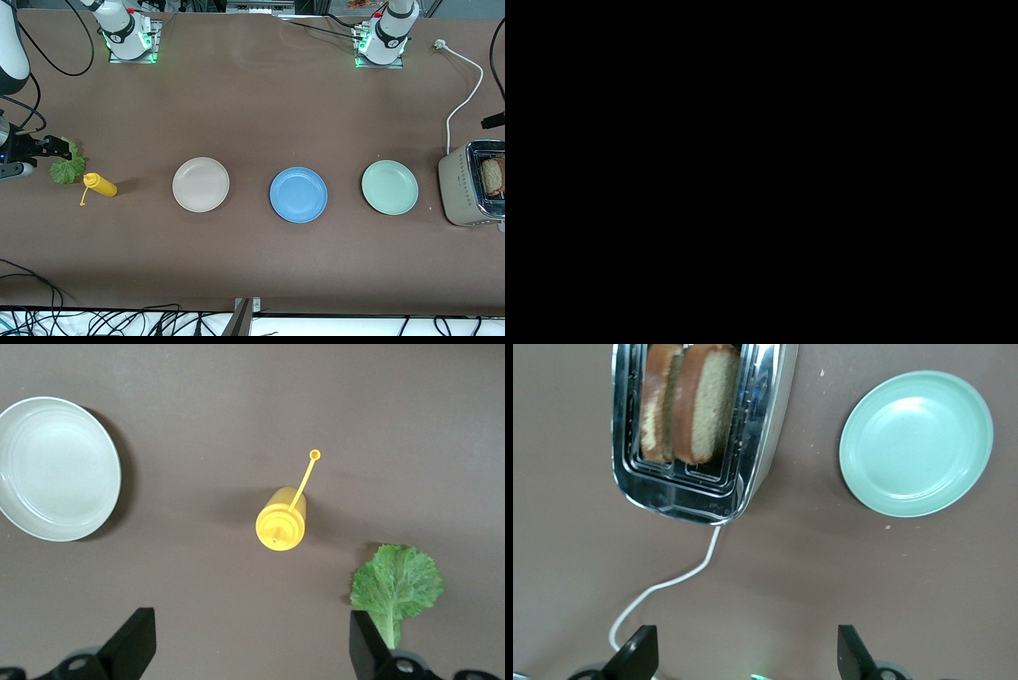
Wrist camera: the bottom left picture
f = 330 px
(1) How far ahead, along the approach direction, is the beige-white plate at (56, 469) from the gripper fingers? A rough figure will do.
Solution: 32 cm
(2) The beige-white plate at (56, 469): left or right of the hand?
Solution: left
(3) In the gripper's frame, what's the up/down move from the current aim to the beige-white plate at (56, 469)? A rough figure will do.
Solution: 6 cm up
